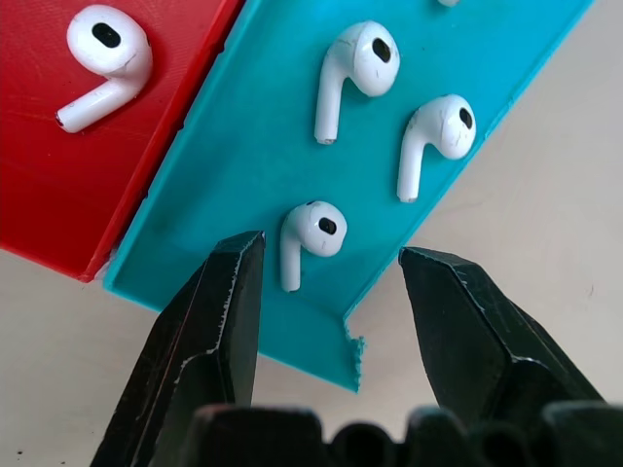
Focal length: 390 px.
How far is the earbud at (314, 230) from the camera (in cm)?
12.3
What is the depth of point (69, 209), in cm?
10.2
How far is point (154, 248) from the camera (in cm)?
10.7
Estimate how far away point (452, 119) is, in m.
0.106
